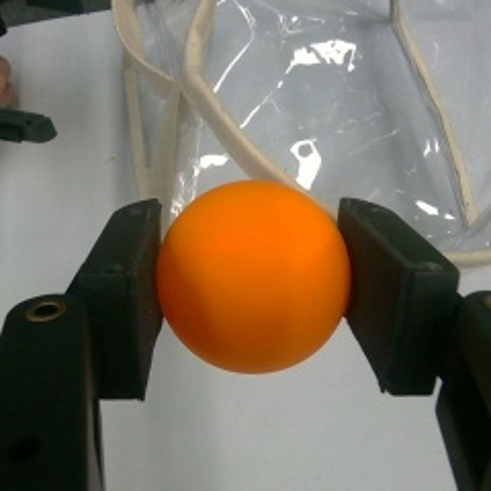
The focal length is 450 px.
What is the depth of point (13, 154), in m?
0.368
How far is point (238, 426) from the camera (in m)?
0.296
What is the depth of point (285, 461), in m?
0.288
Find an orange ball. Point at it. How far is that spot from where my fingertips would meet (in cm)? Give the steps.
Where the fingertips would meet: at (253, 271), depth ≈ 11.2 cm
Orange ball: at (252, 273), depth ≈ 8.8 cm
Ahead = object depth - fingertip depth = 8.8 - 11.2 = -2.4 cm
Right of the fingertips ≈ -0.2 cm
Down from the fingertips ≈ -0.1 cm
Distance = sqrt(ahead^2 + right^2 + down^2) = sqrt((-2.4)^2 + (-0.2)^2 + (-0.1)^2) = 2.4 cm
